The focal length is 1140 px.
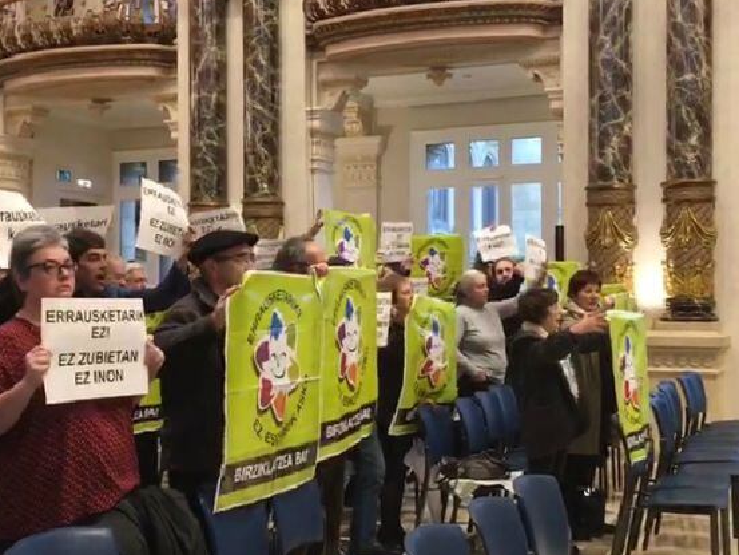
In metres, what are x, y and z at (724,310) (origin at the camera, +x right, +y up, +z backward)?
(3.31, -0.31, -10.70)

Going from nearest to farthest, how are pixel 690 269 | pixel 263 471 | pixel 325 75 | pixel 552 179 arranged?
pixel 263 471 → pixel 690 269 → pixel 325 75 → pixel 552 179

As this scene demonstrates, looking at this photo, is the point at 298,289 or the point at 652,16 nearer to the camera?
the point at 298,289

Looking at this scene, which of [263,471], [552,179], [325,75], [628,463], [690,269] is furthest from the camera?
[552,179]

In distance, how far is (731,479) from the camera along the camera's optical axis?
6.45 meters

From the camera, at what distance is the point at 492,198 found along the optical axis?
1631cm

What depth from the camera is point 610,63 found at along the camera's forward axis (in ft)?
35.9

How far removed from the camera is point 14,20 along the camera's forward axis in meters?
14.3

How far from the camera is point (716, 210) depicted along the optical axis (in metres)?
10.7

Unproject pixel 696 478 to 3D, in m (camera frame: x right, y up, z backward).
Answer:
(1.82, -1.11, -6.38)

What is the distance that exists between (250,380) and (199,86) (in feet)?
30.7

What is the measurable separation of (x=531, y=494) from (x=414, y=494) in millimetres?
3468

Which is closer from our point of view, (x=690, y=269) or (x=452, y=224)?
(x=690, y=269)

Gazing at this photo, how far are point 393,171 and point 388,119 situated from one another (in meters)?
0.77

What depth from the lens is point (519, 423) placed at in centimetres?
697

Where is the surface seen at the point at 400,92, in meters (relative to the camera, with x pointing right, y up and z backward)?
(0.43, 2.59, -16.11)

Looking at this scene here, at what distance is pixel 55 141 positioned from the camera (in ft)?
60.2

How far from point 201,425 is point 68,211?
2168 millimetres

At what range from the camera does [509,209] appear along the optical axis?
1612cm

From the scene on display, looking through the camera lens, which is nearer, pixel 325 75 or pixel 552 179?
pixel 325 75

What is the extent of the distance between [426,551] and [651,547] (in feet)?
13.0

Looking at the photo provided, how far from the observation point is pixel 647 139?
10959 millimetres

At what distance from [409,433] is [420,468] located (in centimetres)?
26
